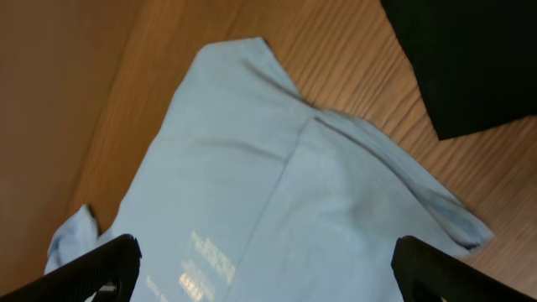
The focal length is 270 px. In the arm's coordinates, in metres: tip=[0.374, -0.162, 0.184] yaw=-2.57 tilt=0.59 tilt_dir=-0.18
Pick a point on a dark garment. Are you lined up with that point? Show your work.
Dark garment: pixel (468, 39)
Where the gripper would land: (352, 179)
Error right in the image ≈ 0.090 m
Error up in the image ≈ 0.122 m
Image right, in the arm's axes = (cos(yaw), sin(yaw)) = (cos(-2.57), sin(-2.57)) = (-0.841, -0.541)
Image up, in the arm's axes = (-sin(yaw), cos(yaw)) = (0.541, -0.841)
Move = error right · image right + error up · image up = 0.090 · (-0.841, -0.541) + 0.122 · (0.541, -0.841) = (-0.010, -0.151) m
New position = tip + move = (0.374, -0.162) + (-0.010, -0.151) = (0.364, -0.313) m
Length of the move = √((-0.010)² + (-0.151)²) = 0.151 m
Lined up (within 0.02 m)? 0.151 ≥ 0.02, so no
